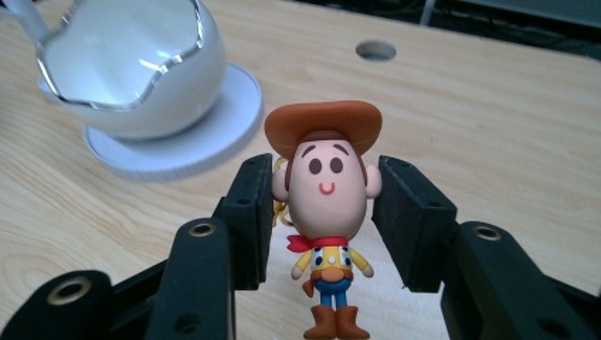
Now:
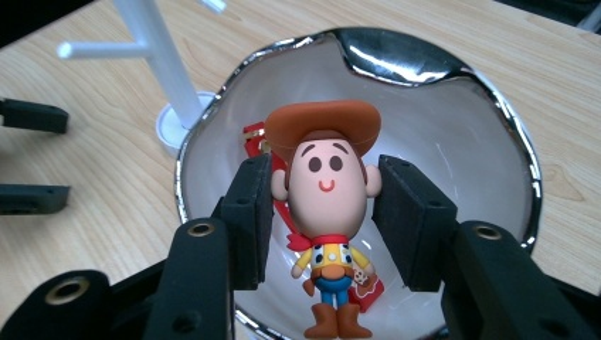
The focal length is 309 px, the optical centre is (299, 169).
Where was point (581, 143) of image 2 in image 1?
[317, 57]
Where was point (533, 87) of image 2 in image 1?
[296, 36]
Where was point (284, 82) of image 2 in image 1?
[108, 19]
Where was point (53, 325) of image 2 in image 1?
on the gripper
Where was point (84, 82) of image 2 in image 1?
out of view
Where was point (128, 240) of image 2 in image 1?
[20, 150]
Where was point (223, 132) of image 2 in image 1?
[72, 45]
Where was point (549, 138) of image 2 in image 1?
[300, 57]
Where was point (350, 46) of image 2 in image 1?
out of view
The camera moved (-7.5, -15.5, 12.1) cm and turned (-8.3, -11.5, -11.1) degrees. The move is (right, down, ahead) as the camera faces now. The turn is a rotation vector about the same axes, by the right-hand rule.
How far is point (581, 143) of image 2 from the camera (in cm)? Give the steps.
In image 1: (317, 57)
Lens distortion: small
With the camera's turn undone = (317, 57) rotated by (8.3, 11.5, 11.1) degrees = (413, 10)
Shift in x = 413 - 581 = -168 px
Pixels from centre = 413 - 299 = 114 px
Depth = (focal length * move right - pixels from centre * move ahead) / shift = (309 * (-7.5) - 114 * 12.1) / (-168) = (-2317.5 - 1379.4) / (-168) = -3696.9 / (-168) = 22.0 cm
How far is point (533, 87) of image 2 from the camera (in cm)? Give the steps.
In image 1: (296, 36)
Lens distortion: small
With the camera's turn undone = (296, 36) rotated by (8.3, 11.5, 11.1) degrees = (394, -17)
Shift in x = 394 - 533 = -139 px
Pixels from centre = 394 - 299 = 95 px
Depth = (focal length * move right - pixels from centre * move ahead) / shift = (309 * (-7.5) - 95 * 12.1) / (-139) = (-2317.5 - 1149.5) / (-139) = -3467 / (-139) = 24.9 cm
